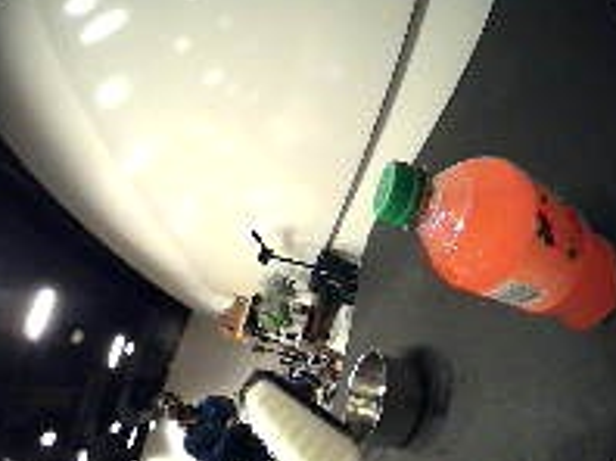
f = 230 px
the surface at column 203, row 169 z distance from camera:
1.07 metres
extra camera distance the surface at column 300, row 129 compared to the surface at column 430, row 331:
0.41 metres
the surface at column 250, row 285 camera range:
2.43 metres
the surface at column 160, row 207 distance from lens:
1.53 metres
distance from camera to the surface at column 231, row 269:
2.21 metres
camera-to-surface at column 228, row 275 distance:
2.40 metres
